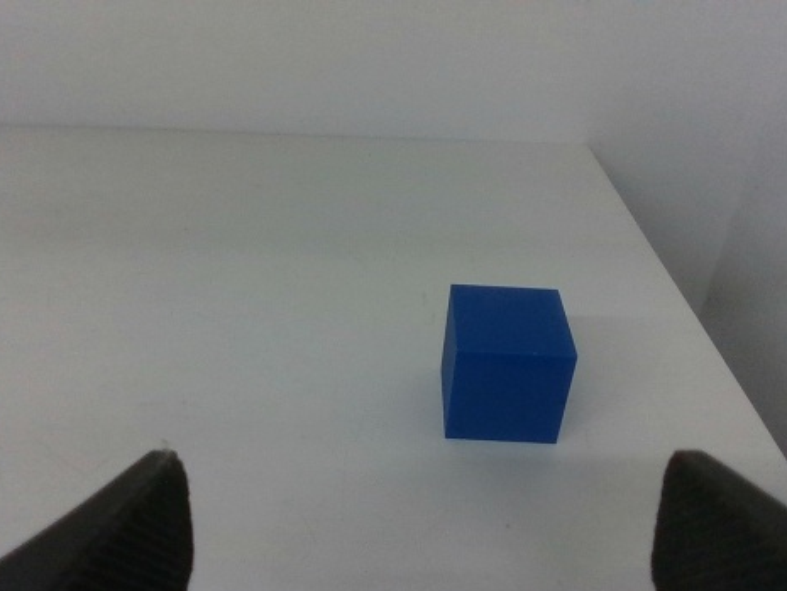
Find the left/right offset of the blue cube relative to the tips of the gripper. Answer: Approximately 1.7 in to the right.
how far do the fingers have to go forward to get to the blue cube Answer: Close to 7.2 in.
